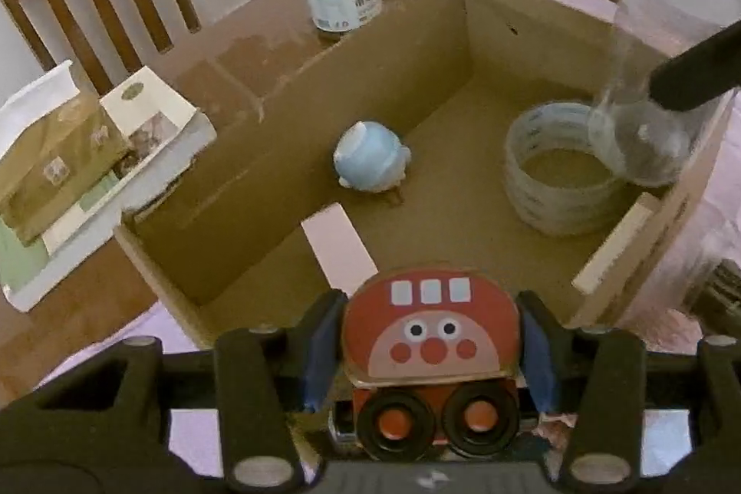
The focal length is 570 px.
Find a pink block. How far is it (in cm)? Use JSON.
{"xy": [338, 249], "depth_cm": 33.3}
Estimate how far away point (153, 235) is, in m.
0.304
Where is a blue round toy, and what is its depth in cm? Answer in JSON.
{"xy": [370, 159], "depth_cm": 37.0}
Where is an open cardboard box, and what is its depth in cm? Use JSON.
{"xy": [301, 82], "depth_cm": 34.4}
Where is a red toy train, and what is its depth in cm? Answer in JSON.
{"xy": [429, 334], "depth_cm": 12.6}
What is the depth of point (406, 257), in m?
0.368
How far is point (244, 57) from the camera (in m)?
0.553
